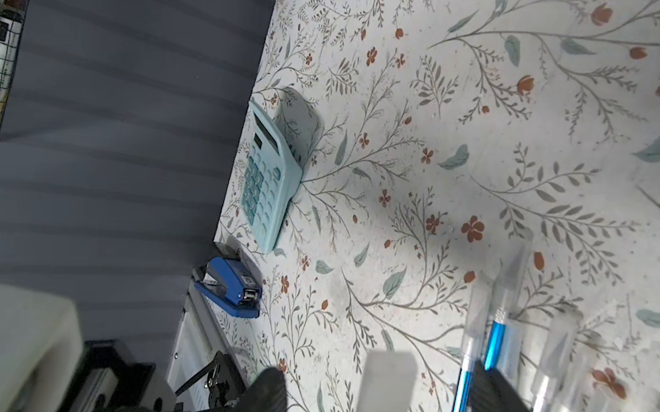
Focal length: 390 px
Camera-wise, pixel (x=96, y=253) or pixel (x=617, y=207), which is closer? Pixel (x=617, y=207)
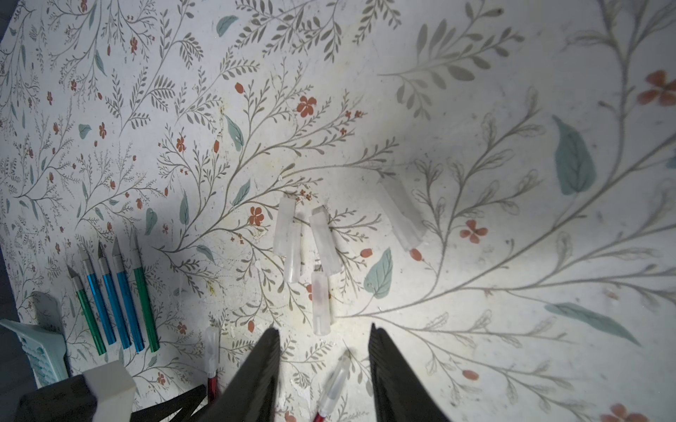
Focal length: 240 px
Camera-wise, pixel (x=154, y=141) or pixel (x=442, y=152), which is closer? Pixel (x=442, y=152)
